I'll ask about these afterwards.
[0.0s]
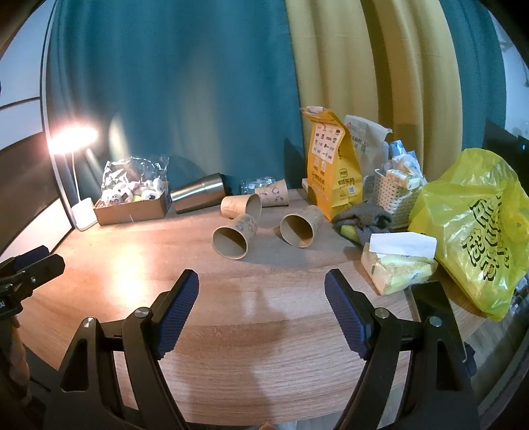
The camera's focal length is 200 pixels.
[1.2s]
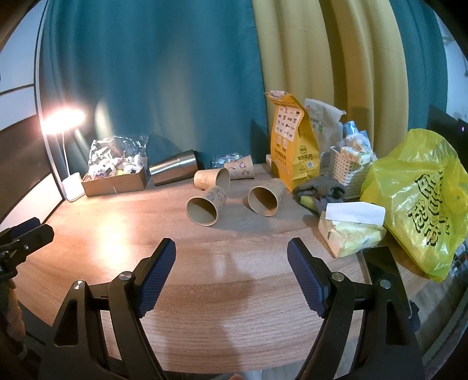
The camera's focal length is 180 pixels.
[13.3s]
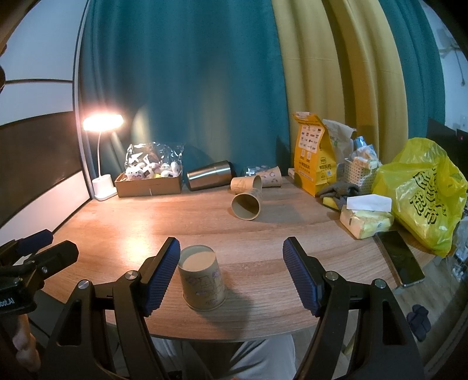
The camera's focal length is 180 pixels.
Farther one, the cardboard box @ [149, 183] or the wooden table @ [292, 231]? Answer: The cardboard box
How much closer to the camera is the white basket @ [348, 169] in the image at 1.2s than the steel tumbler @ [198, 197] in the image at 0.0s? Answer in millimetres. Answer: 181mm
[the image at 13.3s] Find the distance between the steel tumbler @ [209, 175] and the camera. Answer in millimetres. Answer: 623mm
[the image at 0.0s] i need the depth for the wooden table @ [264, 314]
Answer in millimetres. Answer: 275mm
